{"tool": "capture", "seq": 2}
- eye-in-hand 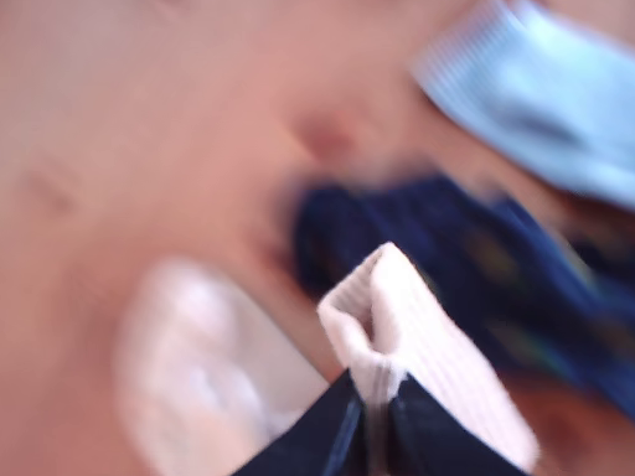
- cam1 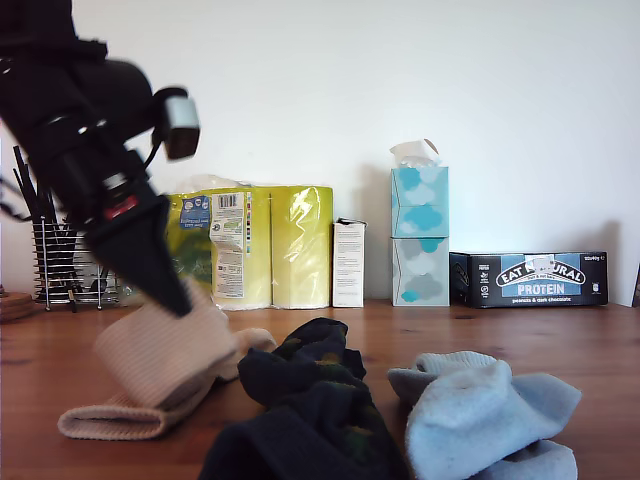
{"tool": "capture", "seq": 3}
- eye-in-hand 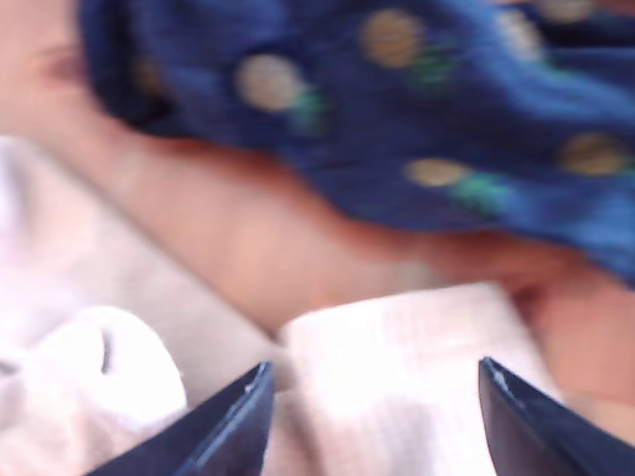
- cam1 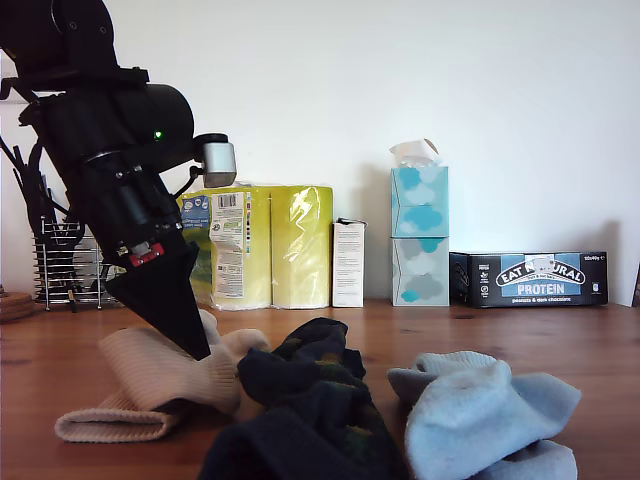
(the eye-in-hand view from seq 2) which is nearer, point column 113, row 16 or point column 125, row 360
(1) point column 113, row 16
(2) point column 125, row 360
2
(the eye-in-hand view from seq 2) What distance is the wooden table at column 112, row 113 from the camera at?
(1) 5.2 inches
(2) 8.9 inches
2
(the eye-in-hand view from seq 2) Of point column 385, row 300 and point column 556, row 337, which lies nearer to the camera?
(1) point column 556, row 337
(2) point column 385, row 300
2
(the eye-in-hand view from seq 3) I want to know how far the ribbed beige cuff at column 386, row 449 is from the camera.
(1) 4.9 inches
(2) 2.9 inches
1
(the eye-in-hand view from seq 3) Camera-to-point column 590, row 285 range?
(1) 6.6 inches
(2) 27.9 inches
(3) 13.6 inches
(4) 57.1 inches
1
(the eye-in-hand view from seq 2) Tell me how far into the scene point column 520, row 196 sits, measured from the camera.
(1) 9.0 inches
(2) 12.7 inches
1
